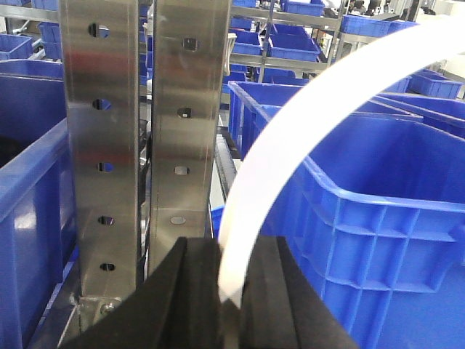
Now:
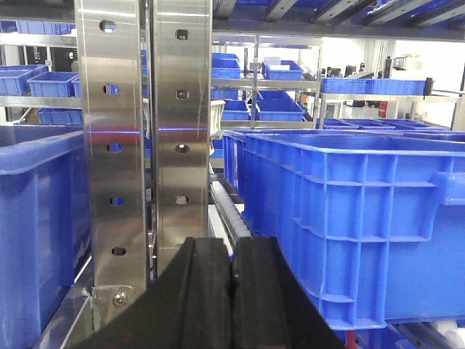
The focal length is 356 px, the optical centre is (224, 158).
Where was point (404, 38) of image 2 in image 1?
out of view
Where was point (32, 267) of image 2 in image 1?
[11, 303]
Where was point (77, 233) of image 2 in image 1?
[65, 235]
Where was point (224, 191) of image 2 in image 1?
[226, 148]
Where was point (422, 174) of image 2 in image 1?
[443, 226]
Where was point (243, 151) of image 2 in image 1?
[250, 120]
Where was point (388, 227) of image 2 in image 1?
[394, 278]
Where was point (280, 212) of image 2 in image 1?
[281, 219]
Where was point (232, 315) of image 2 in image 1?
on the gripper
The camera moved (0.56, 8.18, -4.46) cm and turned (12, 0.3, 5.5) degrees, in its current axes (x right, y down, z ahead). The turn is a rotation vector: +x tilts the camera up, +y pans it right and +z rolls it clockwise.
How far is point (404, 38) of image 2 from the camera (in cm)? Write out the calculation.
Match in image 1: out of view, so can't triangulate
Depth by eye ≈ 101.3 cm
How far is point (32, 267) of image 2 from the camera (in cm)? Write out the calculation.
Match in image 1: (11, 303)
Lens distortion: small
Without the rotation = (11, 303) rotated by (-12, -0.3, -5.5) degrees = (2, 424)
Parallax in y = 424 − 267 = 157 px
Pixels from centre = 424 − 158 = 266 px
Depth = (focal length × move down − pixels from centre × move ahead) / parallax = (356 × 8.18 − 266 × (-4.46)) / 157 = (2912.08 − (-1186.36)) / 157 = 4098.44 / 157 = 26.1 cm
